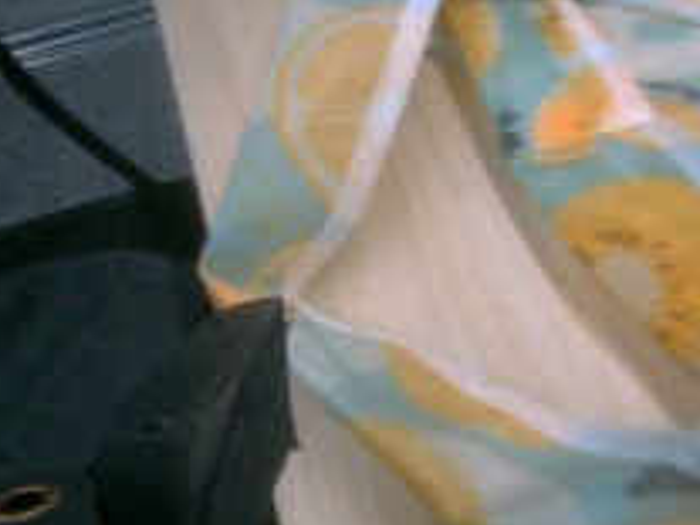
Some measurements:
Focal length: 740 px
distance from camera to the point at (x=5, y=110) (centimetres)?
121.8 centimetres
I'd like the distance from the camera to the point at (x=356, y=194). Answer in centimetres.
16.9 centimetres
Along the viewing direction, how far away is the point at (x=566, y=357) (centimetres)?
15.5 centimetres
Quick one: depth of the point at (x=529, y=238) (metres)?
0.173 metres
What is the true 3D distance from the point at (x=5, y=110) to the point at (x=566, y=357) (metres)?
1.233 metres
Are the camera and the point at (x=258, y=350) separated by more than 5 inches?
no
